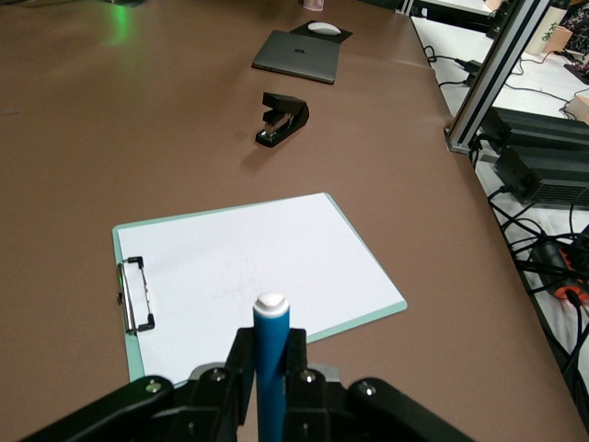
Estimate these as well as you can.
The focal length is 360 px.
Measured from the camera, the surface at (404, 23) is 151.3 cm away.
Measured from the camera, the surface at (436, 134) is 78.7 cm away.
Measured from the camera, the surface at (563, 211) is 65.2 cm away.
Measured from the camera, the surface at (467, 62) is 118.1 cm away.
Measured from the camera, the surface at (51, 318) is 34.7 cm away.
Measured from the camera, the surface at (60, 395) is 30.1 cm away.
